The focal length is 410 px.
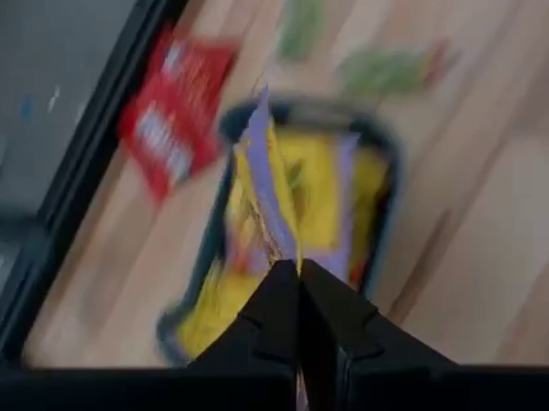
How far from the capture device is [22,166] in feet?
5.38

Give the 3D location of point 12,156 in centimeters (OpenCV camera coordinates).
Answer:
(-111.5, -20.8, 167.4)

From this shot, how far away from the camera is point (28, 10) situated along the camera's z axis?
177.6cm

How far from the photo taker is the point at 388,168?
0.21 m

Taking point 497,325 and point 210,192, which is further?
point 210,192

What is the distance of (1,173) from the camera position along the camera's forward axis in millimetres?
1683

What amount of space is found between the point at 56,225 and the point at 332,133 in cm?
23.7

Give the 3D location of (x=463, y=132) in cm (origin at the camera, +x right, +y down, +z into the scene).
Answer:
(10.4, -4.1, 23.4)

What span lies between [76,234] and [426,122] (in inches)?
10.86

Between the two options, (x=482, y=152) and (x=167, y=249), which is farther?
(x=167, y=249)

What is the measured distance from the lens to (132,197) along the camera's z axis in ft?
1.03

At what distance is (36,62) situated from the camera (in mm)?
1706

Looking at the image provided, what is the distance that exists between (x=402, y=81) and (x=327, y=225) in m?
0.10

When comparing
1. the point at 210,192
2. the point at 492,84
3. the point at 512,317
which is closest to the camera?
the point at 512,317

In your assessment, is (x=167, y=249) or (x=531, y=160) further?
(x=167, y=249)

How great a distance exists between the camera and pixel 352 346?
0.208ft

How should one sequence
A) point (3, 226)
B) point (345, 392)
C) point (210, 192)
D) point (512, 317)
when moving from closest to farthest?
point (345, 392) < point (512, 317) < point (210, 192) < point (3, 226)

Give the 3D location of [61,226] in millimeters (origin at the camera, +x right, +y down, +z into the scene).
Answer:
(-171, 17, 320)

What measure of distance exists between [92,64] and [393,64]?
1.61 metres

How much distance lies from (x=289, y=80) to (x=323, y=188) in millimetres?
109

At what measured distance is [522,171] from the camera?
0.724 ft

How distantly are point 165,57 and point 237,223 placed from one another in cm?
16.0

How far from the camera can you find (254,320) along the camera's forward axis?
7.1cm
